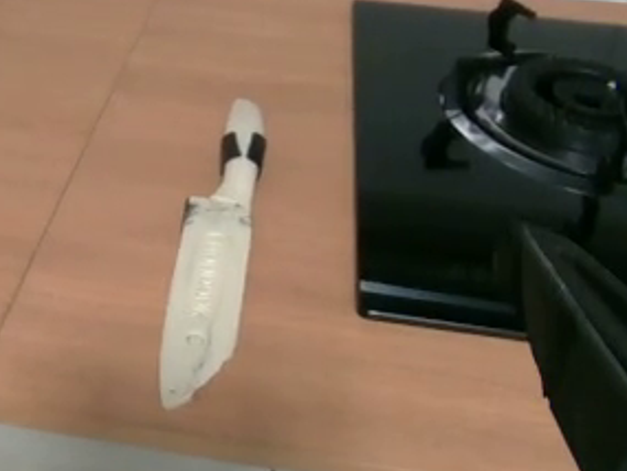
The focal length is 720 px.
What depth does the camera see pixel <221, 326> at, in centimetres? 37.2 centimetres
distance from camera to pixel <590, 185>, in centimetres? 53.4 centimetres
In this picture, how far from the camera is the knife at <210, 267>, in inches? 15.7 inches
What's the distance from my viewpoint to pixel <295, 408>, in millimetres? 359 millimetres
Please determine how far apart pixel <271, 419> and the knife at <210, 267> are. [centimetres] 9.4 centimetres
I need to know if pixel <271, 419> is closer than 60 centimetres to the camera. Yes
